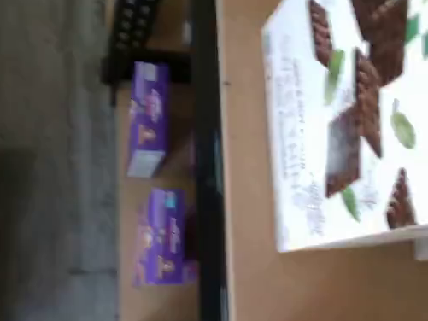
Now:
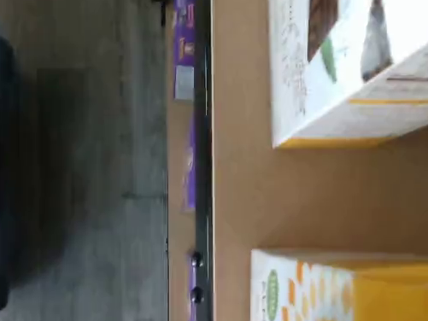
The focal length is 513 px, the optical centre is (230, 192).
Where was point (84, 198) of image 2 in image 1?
[30, 276]
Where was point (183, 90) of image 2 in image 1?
[139, 169]
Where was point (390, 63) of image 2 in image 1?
[415, 223]
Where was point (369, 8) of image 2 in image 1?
[394, 182]
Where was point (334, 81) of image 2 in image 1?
[357, 221]
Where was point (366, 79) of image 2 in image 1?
[390, 227]
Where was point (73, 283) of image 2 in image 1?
out of view
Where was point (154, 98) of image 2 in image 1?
[102, 175]
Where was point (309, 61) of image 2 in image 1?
[327, 198]
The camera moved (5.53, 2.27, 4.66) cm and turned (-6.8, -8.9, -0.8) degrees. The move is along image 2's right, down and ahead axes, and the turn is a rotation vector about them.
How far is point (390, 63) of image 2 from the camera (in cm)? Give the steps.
Same point in image 1: (415, 223)
Lens distortion: small
Without the rotation = (415, 223) rotated by (6.8, 8.9, 0.8) degrees = (511, 165)
Parallax in x = 511 - 390 = 121 px
Pixels from centre = 511 - 230 = 281 px
Depth = (focal length * move right - pixels from centre * move ahead) / parallax = (513 * 5.53 - 281 * 4.66) / 121 = (2836.89 - 1309.46) / 121 = 1527.43 / 121 = 12.6 cm
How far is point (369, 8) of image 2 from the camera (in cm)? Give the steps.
Same point in image 1: (394, 182)
Lens distortion: small
Without the rotation = (394, 182) rotated by (6.8, 8.9, 0.8) degrees = (490, 121)
Parallax in x = 490 - 369 = 121 px
Pixels from centre = 490 - 230 = 260 px
Depth = (focal length * move right - pixels from centre * move ahead) / parallax = (513 * 5.53 - 260 * 4.66) / 121 = (2836.89 - 1211.6) / 121 = 1625.29 / 121 = 13.4 cm
